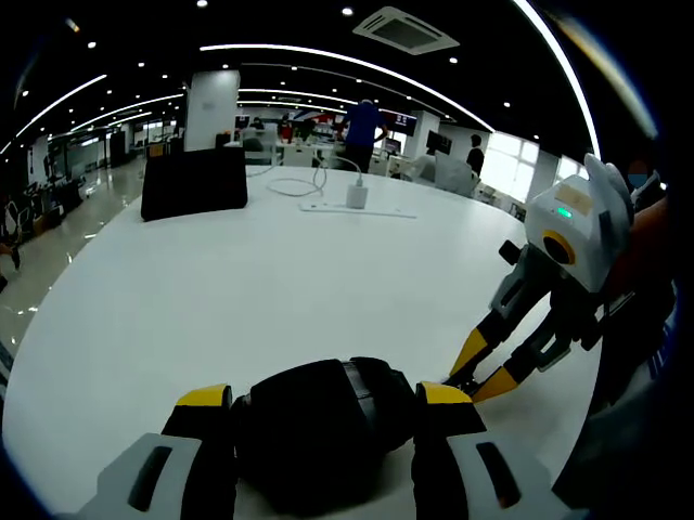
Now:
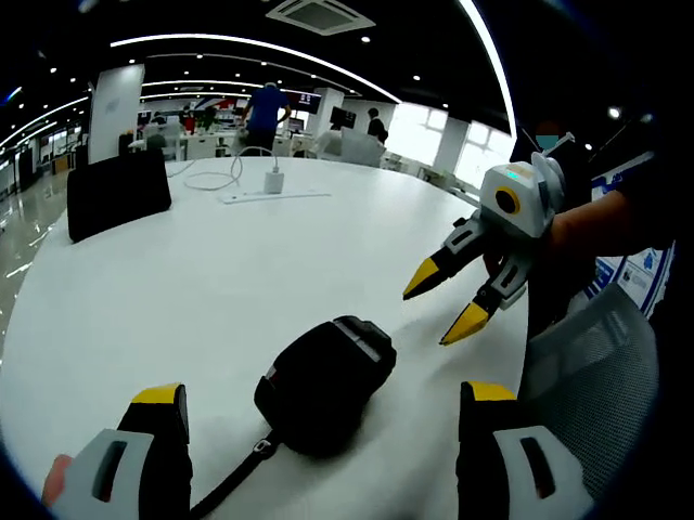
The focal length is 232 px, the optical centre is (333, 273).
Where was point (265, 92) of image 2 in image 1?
[360, 109]
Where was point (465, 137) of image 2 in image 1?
[556, 173]
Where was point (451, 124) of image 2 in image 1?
[543, 157]
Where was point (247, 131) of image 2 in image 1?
[344, 146]
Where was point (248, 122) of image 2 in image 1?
[346, 138]
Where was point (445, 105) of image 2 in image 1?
[536, 137]
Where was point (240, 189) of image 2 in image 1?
[322, 199]
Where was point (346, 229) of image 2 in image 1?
[424, 255]
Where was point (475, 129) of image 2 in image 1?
[565, 165]
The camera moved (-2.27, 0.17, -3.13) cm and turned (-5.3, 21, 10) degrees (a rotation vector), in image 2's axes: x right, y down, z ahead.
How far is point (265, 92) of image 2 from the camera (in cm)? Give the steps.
In image 1: (360, 109)
Lens distortion: too large to triangulate
Estimated depth ≈ 226.4 cm
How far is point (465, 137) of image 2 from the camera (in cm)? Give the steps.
In image 1: (556, 173)
Lens distortion: too large to triangulate
Estimated depth ≈ 396.9 cm
